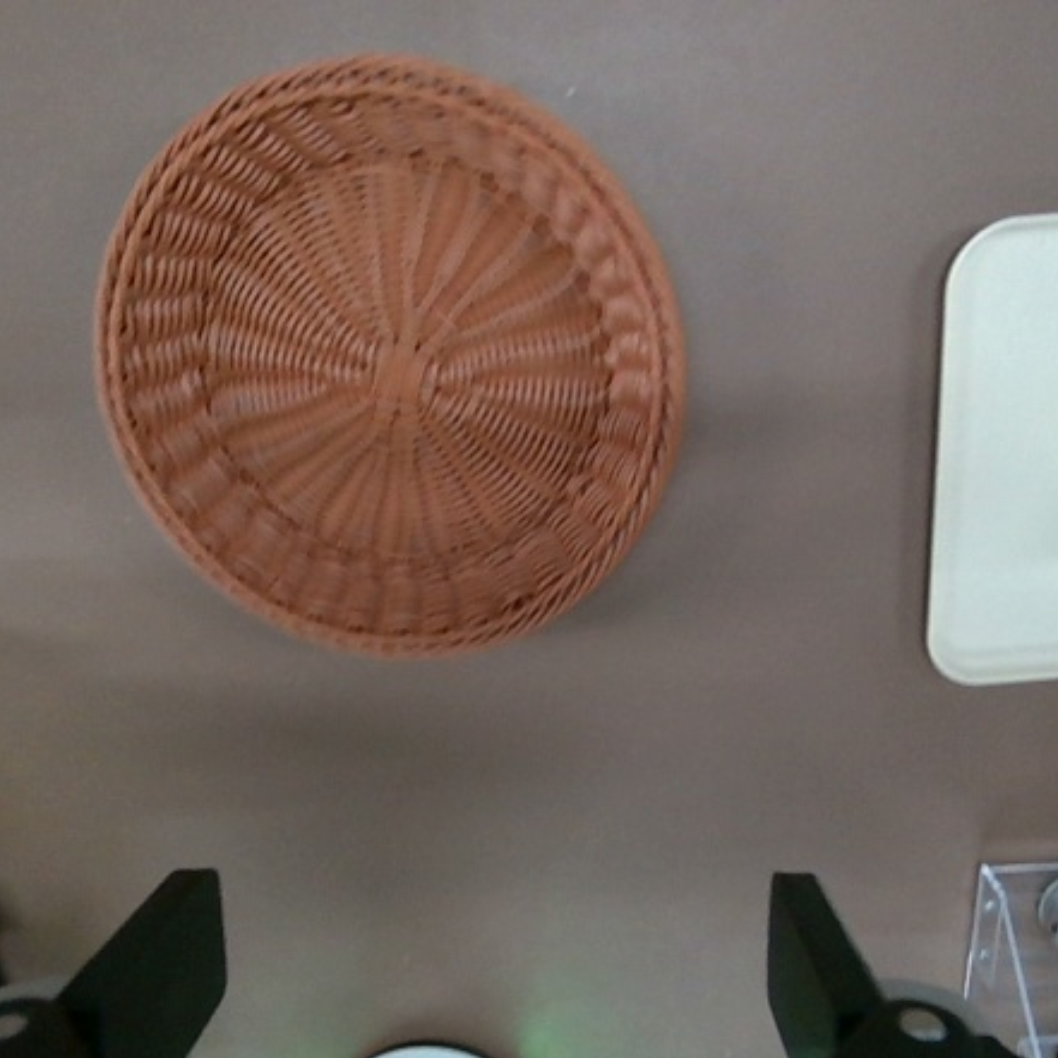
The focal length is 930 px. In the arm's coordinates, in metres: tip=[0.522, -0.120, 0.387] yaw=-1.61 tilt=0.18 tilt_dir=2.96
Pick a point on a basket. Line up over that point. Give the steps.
Basket: pixel (392, 356)
Spot straight below the gripper: (562, 457)
Offset right in the image ~ -0.090 m
Offset up in the image ~ 0.056 m
Image right, in the arm's axes = (cos(yaw), sin(yaw)) = (cos(-1.61), sin(-1.61)) = (-0.039, -0.999)
Image up, in the arm's axes = (-sin(yaw), cos(yaw)) = (0.999, -0.039)
Move = offset right * image right + offset up * image up = -0.090 * (-0.039, -0.999) + 0.056 * (0.999, -0.039) = (0.059, 0.088) m
New position = tip + move = (0.522, -0.120) + (0.059, 0.088) = (0.581, -0.032) m
Distance to move = sqrt(0.059**2 + 0.088**2) = 0.106 m
Already lined up (within 0.02 m)? 0.106 >= 0.02, so no
